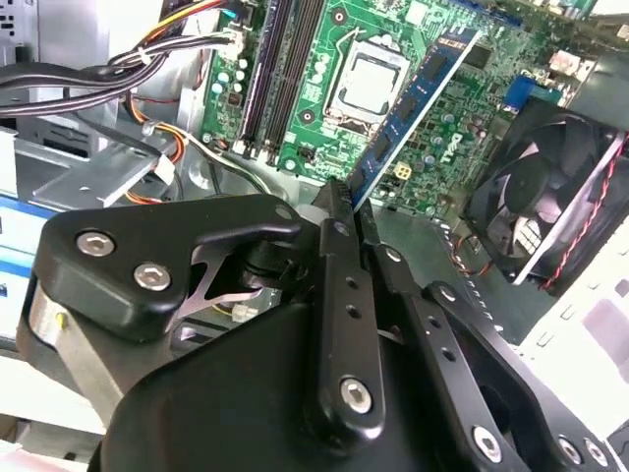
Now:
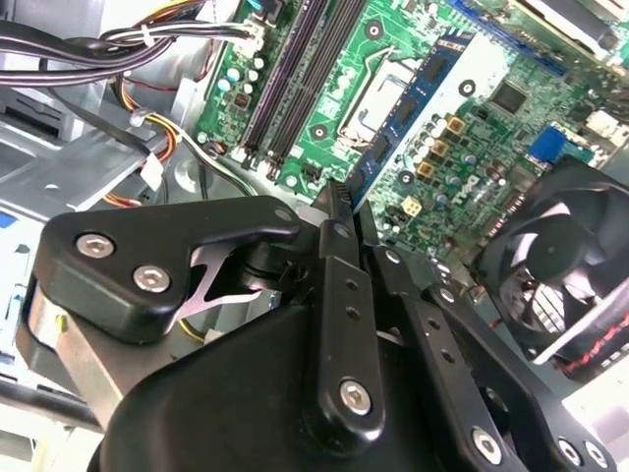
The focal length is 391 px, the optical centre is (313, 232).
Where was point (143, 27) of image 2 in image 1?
[140, 48]
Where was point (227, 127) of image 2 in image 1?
[226, 125]
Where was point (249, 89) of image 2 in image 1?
[238, 88]
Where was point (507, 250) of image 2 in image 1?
[492, 194]
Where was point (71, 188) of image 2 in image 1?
[98, 188]
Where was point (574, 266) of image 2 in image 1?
[541, 193]
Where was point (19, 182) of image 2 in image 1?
[58, 187]
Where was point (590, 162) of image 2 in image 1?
[559, 101]
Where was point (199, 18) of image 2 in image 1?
[184, 33]
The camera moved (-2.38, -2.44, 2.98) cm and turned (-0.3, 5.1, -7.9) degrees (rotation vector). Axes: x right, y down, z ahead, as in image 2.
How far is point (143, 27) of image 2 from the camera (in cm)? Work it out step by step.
Match in image 1: (140, 48)
Lens distortion: small
Corrected for the turn = (140, 48) rotated by (0.3, -5.1, 7.9) degrees = (125, 12)
Parallax in x = 125 − 143 = -18 px
Pixels from centre = 125 − 313 = -188 px
Depth = (focal length × move right − pixels from centre × move ahead) / parallax = (391 × (-2.38) − (-188) × 2.98) / (-18) = (-930.58 − (-560.24)) / (-18) = -370.34 / (-18) = 20.6 cm
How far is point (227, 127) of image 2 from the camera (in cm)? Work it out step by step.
Match in image 1: (226, 125)
Lens distortion: small
Corrected for the turn = (226, 125) rotated by (0.3, -5.1, 7.9) degrees = (205, 107)
Parallax in x = 205 − 227 = -22 px
Pixels from centre = 205 − 313 = -108 px
Depth = (focal length × move right − pixels from centre × move ahead) / parallax = (391 × (-2.38) − (-108) × 2.98) / (-22) = (-930.58 − (-321.84)) / (-22) = -608.74 / (-22) = 27.7 cm
